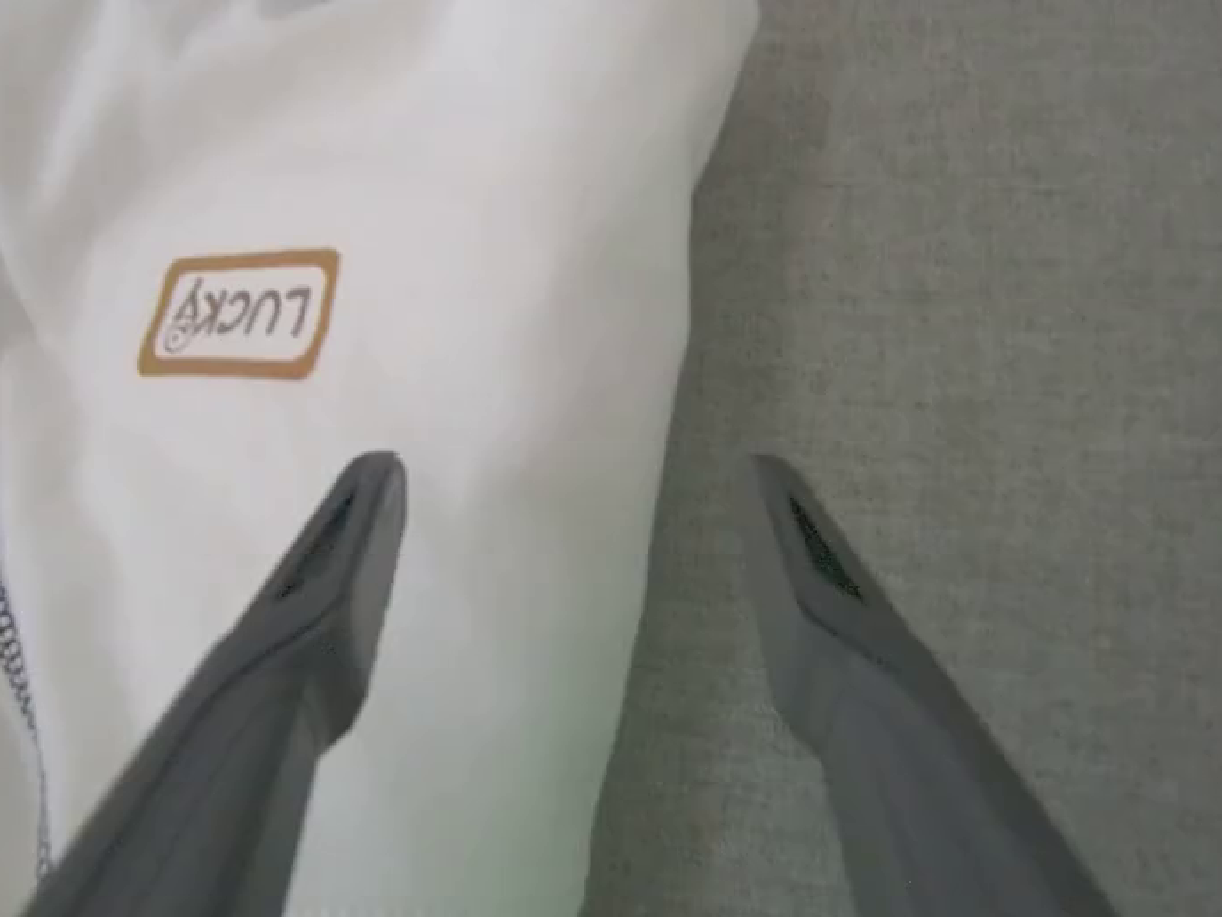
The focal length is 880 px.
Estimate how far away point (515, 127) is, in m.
0.137
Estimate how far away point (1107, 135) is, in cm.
15.9
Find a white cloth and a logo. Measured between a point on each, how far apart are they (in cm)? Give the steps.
White cloth: pixel (436, 173), depth ≈ 14.1 cm
Logo: pixel (238, 313), depth ≈ 15.0 cm
Gap across the image ≈ 4.1 cm
Depth gap = 15.0 - 14.1 = 0.9 cm
Distance = √(gap across the image² + depth gap²) = √(4.1² + 0.9²) = 4.2 cm
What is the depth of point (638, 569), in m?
0.142
